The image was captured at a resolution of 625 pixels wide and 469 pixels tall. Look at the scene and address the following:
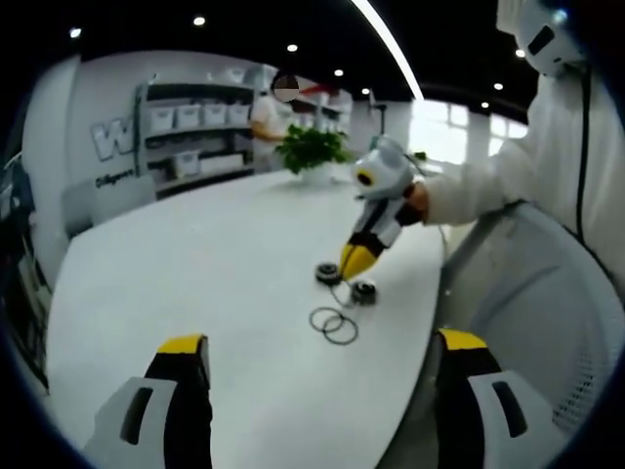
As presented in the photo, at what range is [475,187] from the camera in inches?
10.11

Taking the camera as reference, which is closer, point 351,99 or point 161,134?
point 161,134

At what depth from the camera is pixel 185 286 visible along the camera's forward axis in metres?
0.293

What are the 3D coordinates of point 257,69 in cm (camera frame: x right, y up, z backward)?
(-81.4, 230.0, -202.0)

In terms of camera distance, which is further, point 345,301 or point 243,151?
point 243,151

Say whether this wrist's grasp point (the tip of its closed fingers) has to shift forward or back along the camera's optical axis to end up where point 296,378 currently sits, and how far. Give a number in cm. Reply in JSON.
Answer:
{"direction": "forward", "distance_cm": 6.2}

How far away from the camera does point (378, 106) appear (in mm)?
1888

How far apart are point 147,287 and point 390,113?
5.809 metres

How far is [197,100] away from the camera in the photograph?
190.3cm

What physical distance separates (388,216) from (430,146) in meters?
5.245

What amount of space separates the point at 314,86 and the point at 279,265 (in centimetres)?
461.1

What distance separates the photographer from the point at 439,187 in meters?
0.273

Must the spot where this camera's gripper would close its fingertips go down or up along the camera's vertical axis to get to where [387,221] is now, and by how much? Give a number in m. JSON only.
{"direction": "up", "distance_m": 0.083}

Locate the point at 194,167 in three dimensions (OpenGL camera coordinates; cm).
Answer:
(-144.8, 85.8, -204.1)

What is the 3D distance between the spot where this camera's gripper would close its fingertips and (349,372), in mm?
110

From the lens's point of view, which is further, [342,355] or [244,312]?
[244,312]

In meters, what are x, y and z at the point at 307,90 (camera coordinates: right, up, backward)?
(-0.214, 3.065, -3.454)

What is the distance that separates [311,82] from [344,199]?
4.110 meters

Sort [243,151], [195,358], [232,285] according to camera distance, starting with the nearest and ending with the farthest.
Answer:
[195,358], [232,285], [243,151]

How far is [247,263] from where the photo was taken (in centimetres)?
36.9

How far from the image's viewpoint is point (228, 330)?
22.7 cm

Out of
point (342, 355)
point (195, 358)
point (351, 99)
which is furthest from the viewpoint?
point (351, 99)

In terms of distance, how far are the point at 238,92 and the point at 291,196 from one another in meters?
2.295

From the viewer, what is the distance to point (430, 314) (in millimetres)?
257

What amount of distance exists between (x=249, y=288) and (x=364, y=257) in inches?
7.12

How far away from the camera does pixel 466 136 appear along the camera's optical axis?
3.562m

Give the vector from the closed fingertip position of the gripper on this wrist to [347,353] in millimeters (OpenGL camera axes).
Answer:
(30, -68, -93)
